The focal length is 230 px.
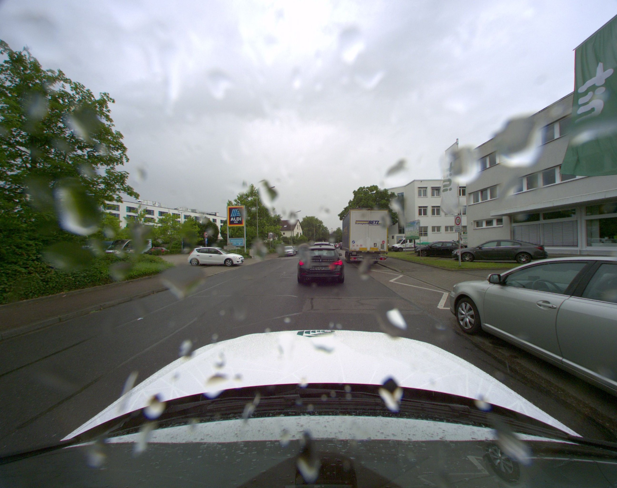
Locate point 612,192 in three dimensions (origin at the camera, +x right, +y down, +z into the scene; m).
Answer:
(18.26, -2.98, 14.06)

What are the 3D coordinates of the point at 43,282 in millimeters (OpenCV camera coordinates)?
(-8297, 1198, 7107)

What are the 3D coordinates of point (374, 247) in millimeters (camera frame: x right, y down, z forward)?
(4084, 321, 15381)

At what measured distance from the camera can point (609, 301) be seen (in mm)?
2193

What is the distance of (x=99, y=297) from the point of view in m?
7.44

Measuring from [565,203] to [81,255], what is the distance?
1119 inches

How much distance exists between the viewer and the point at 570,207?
1825cm

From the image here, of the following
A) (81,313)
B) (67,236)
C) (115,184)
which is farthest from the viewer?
(115,184)

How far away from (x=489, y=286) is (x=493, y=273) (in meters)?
0.23

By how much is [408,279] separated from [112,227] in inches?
1429

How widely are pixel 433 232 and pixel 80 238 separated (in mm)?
46674

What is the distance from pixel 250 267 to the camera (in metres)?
17.1

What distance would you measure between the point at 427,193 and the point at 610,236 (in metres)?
28.3

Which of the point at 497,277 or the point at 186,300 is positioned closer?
the point at 497,277

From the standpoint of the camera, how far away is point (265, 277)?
11.1 metres

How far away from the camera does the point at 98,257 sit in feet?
32.0

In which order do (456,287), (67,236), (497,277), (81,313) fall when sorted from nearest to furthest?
(497,277) < (456,287) < (81,313) < (67,236)

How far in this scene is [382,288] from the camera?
7.82 metres

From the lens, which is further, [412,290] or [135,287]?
[135,287]

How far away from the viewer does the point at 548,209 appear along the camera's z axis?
19.5 meters

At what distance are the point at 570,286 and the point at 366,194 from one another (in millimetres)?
46955

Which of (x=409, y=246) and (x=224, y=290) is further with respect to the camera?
(x=409, y=246)

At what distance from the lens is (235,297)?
6908 mm
